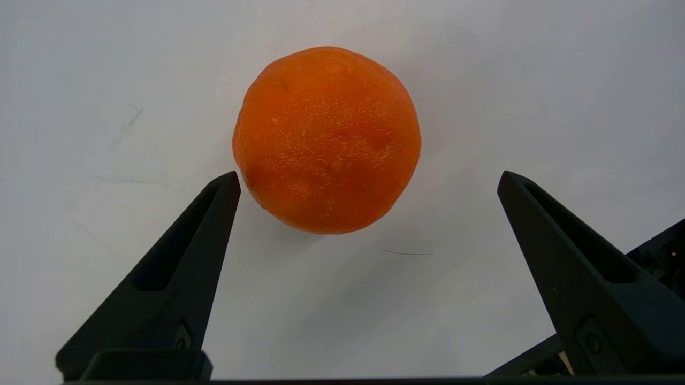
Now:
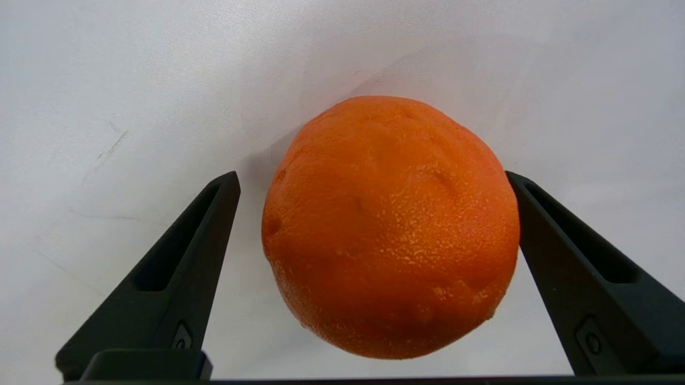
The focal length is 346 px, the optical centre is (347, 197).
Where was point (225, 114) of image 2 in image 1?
[215, 87]
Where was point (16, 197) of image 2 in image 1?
[58, 165]
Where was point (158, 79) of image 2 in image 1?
[166, 64]
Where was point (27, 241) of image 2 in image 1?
[63, 204]
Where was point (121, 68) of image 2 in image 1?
[141, 57]
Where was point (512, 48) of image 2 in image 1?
[422, 23]
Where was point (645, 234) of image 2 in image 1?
[571, 174]
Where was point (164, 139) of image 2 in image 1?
[170, 111]
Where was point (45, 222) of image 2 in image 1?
[77, 186]
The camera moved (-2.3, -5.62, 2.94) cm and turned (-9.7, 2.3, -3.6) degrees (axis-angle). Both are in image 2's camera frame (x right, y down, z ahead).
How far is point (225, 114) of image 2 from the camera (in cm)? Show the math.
Match in image 1: (215, 87)
Lens distortion: small
With the camera's turn undone = (215, 87) rotated by (9.7, -2.3, 3.6) degrees = (198, 6)
Shift in y = 6 - 114 = -108 px
Pixels from centre = 6 - 197 = -191 px
Depth = (focal length * move down - pixels from centre * move ahead) / shift = (346 * (-5.62) - (-191) * 2.94) / (-108) = (-1944.52 - (-561.54)) / (-108) = -1382.98 / (-108) = 12.8 cm
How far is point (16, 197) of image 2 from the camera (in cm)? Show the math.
Match in image 1: (58, 165)
Lens distortion: small
With the camera's turn undone = (58, 165) rotated by (9.7, -2.3, 3.6) degrees = (27, 82)
Shift in y = 82 - 197 = -115 px
Pixels from centre = 82 - 197 = -115 px
Depth = (focal length * move down - pixels from centre * move ahead) / shift = (346 * (-5.62) - (-115) * 2.94) / (-115) = (-1944.52 - (-338.1)) / (-115) = -1606.42 / (-115) = 14.0 cm
